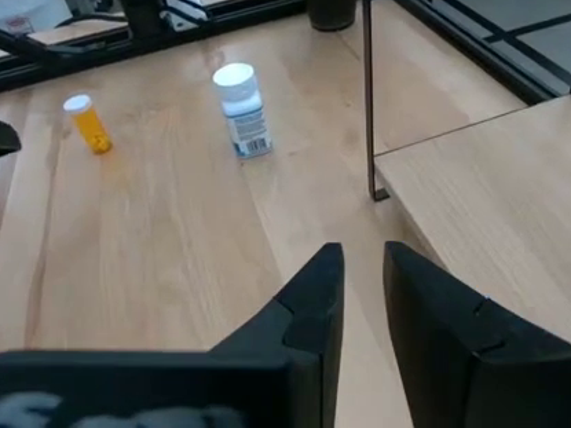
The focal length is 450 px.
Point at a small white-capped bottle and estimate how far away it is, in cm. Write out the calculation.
Position in the image: (235, 81)
Edges: (230, 64), (256, 155)
Size in the image = √((256 - 230)² + (155 - 64)²) = 95 px
True size ≈ 9.1 cm
Distance from the camera = focal length · true size / size in the image = 450 · 9.1 / 95 = 43.1 cm
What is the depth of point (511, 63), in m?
0.488
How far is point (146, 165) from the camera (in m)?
0.462
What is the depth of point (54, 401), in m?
0.036
